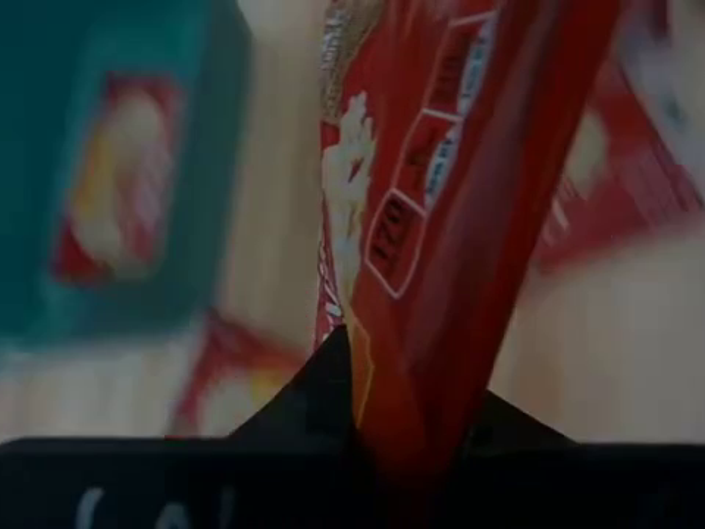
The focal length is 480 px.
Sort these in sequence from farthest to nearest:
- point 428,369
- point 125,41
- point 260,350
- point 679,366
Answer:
1. point 125,41
2. point 260,350
3. point 679,366
4. point 428,369

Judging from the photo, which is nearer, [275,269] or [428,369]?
[428,369]

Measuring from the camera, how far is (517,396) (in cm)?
23.8

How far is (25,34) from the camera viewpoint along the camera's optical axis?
316 mm

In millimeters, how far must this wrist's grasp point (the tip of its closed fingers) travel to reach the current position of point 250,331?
192

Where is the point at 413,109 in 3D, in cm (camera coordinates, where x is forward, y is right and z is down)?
(6.8, 0.9, -2.2)

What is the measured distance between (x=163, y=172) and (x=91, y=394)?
160 mm

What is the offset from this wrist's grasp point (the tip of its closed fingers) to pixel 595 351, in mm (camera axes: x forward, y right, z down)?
(122, 111, 22)

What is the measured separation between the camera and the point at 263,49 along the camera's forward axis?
0.329 metres

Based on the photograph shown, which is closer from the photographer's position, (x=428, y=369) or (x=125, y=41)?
(x=428, y=369)

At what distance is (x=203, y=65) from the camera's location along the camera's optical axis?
25.0cm

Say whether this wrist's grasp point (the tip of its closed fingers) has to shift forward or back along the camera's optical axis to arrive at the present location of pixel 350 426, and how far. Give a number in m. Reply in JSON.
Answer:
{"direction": "back", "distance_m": 0.046}

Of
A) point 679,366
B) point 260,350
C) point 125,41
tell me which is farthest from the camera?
point 125,41

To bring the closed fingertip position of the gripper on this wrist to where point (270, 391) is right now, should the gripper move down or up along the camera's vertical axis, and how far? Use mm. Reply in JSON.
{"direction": "down", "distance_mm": 51}

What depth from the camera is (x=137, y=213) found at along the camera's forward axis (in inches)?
12.30

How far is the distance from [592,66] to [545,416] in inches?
8.62

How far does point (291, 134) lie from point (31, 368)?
10.12 inches

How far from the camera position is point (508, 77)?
0.051 metres

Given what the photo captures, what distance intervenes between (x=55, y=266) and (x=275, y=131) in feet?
0.601

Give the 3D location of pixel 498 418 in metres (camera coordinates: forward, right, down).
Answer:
(0.066, 0.020, 0.021)

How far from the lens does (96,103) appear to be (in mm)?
345

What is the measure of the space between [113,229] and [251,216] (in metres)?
0.097

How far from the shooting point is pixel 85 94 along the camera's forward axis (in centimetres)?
35.0

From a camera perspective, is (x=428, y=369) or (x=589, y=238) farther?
(x=589, y=238)

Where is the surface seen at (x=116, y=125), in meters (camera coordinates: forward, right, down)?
(0.333, -0.169, -0.099)

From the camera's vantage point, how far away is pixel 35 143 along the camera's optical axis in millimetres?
330

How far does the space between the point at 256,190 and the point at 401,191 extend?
0.254 meters
